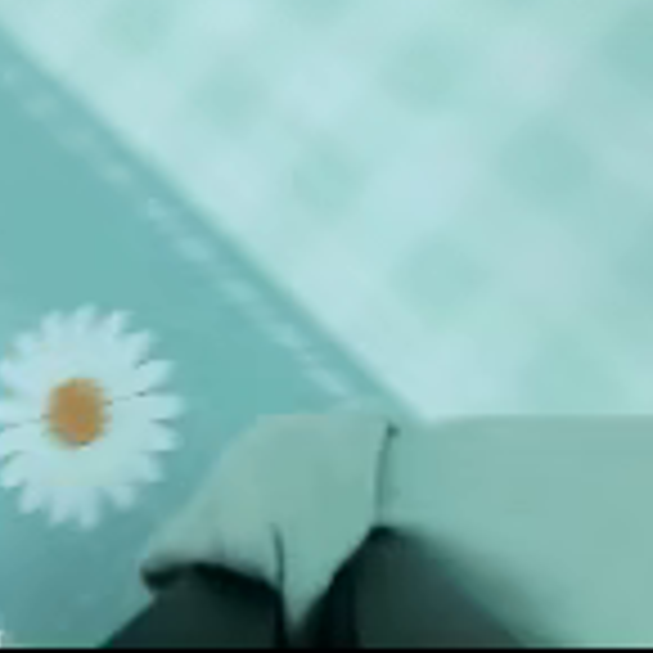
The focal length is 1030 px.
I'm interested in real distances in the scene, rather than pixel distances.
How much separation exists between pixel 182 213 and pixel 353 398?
0.473 feet

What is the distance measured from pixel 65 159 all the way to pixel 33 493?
0.192 metres

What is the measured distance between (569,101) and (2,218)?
1.069 ft

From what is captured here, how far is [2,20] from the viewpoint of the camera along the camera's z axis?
2.079ft

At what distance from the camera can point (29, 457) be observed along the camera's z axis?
1.843ft

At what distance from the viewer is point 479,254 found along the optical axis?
50.5cm

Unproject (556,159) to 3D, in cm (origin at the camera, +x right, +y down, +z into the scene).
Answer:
(11.1, -8.1, 50.3)

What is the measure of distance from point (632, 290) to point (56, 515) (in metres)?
0.316

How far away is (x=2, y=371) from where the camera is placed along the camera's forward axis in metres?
0.579

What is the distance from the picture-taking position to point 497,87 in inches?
20.50

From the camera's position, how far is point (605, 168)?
1.620 feet

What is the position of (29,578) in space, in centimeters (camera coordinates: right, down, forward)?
(-15.8, 13.5, 54.6)

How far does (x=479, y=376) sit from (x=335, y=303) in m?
0.083

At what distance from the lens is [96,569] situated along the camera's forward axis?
533 millimetres

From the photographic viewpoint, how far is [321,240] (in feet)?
1.750

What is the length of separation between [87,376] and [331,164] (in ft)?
0.573

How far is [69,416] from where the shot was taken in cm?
55.9

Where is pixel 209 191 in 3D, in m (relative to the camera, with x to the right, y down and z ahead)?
(-0.064, -0.074, 0.562)
